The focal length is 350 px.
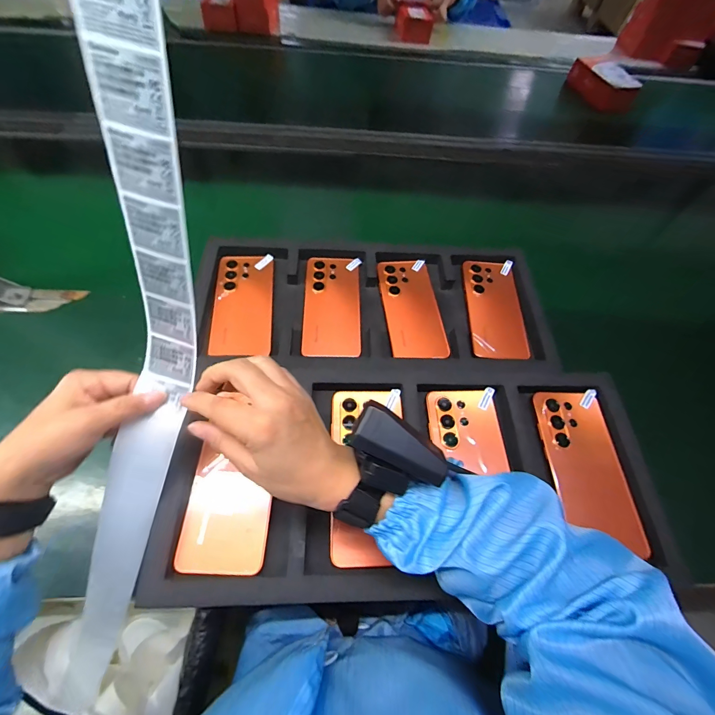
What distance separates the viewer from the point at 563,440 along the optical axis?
0.381m

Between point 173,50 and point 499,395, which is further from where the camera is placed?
point 173,50

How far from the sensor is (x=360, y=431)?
232 millimetres

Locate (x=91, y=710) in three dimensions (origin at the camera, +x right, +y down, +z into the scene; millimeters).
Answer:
(-358, 475, 467)

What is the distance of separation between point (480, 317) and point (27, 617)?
21.47 inches

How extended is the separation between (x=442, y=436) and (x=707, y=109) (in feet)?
5.312

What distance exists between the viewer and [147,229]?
0.759 feet

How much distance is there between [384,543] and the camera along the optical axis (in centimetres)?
25.0

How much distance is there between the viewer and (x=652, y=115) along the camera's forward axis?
1.238 m

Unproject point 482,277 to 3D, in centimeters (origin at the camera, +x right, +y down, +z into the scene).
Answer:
(18.9, -12.1, 52.6)

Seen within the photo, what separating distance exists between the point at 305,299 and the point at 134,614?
1.766 ft

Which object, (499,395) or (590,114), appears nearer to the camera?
(499,395)

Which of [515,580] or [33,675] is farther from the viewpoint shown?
[33,675]

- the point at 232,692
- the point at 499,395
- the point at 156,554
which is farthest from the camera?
the point at 499,395

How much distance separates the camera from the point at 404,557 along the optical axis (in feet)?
0.784

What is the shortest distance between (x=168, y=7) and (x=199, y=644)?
1477 mm

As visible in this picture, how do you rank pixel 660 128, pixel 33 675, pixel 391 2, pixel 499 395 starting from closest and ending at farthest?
pixel 499 395
pixel 33 675
pixel 391 2
pixel 660 128

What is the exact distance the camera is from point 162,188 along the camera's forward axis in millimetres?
212

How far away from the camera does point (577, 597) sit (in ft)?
0.699

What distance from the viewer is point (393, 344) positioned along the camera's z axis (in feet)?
1.516

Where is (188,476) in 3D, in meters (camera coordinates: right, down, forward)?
(-0.163, 0.114, 0.334)

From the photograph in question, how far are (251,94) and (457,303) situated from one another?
108.4 cm

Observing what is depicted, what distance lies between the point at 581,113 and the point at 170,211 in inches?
51.35
